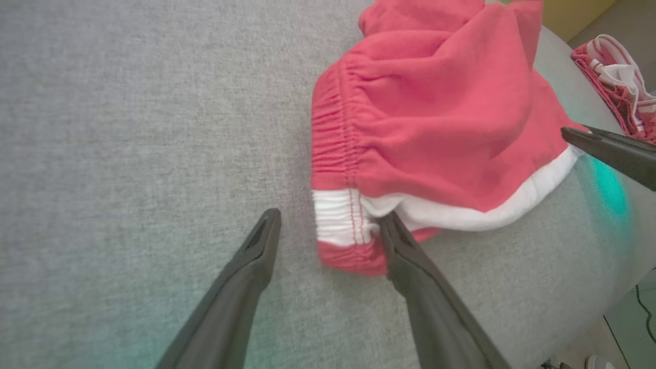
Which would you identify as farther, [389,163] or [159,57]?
[159,57]

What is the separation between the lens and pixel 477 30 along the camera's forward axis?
131mm

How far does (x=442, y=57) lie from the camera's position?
10.8 cm

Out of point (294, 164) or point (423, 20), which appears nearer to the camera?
point (294, 164)

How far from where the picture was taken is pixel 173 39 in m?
0.116

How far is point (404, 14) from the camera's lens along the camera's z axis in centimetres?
13.3

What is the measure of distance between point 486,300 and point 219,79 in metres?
0.178

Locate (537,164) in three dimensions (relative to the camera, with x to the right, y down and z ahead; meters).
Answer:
(0.144, -0.022, 0.167)

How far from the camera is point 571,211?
193mm

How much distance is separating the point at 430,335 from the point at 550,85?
0.309 metres

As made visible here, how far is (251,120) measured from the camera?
11.5 cm

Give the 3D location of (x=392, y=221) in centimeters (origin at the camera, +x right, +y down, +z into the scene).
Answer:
(2.4, 0.9, 9.4)

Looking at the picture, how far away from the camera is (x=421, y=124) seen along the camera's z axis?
0.305 feet

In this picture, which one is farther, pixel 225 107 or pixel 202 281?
pixel 225 107

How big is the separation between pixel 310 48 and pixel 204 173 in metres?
0.099

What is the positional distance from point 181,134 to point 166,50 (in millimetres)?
46

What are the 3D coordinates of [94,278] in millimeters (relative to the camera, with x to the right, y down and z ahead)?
(-75, 26, 77)

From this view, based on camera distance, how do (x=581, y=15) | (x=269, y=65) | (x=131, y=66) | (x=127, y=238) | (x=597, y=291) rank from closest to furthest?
(x=127, y=238) → (x=131, y=66) → (x=269, y=65) → (x=597, y=291) → (x=581, y=15)

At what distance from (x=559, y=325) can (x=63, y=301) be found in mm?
246

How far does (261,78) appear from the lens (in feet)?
0.410

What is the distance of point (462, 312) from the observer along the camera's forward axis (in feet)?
0.204

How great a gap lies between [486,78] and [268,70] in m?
0.112

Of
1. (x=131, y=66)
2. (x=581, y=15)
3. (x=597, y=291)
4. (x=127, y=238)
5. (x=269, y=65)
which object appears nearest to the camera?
(x=127, y=238)
